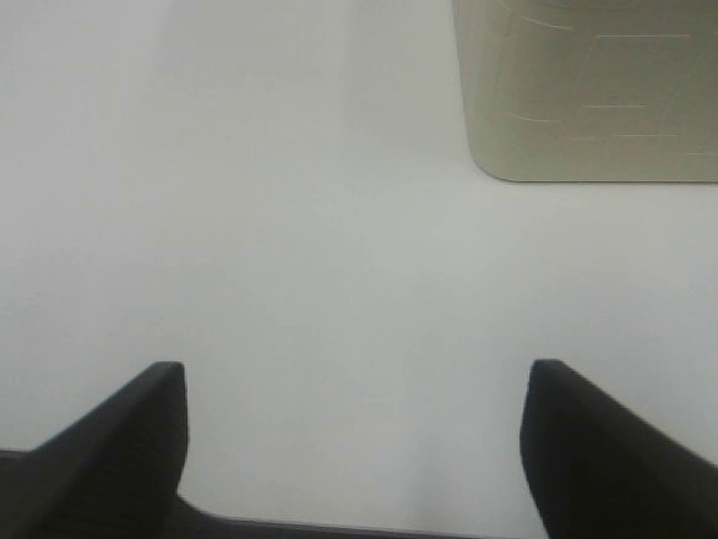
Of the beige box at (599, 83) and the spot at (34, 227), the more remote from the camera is the spot at (34, 227).
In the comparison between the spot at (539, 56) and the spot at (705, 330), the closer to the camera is the spot at (539, 56).
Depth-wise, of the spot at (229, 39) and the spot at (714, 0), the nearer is the spot at (714, 0).
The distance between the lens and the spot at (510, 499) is 31.6cm.
